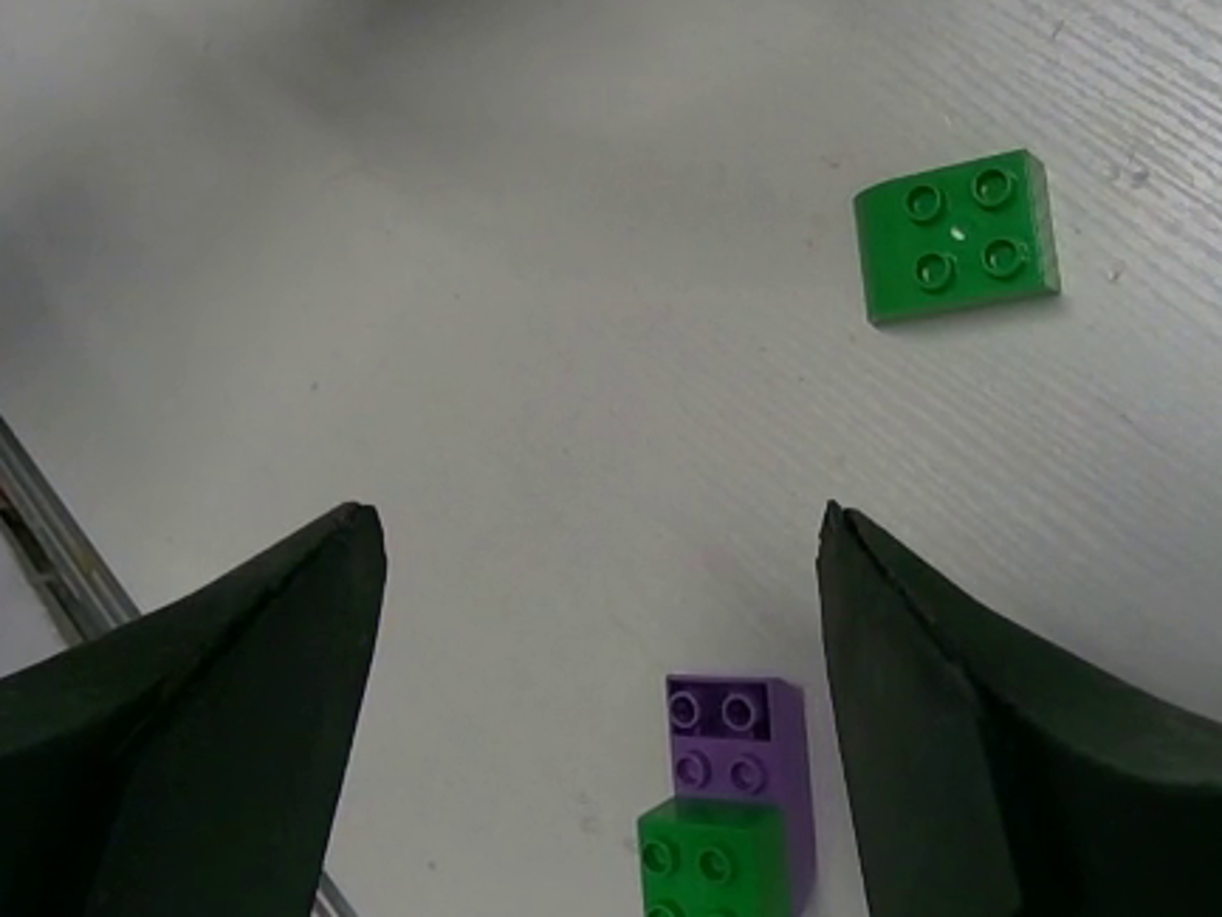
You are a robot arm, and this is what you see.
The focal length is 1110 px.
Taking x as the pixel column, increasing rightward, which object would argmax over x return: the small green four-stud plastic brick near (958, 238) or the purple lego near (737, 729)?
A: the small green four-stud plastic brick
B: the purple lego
A
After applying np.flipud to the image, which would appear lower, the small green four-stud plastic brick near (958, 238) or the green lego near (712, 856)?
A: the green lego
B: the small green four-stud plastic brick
B
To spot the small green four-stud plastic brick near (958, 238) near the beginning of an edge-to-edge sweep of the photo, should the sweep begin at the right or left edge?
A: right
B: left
A
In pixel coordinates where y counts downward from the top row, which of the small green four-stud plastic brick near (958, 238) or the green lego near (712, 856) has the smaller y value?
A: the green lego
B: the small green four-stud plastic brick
B
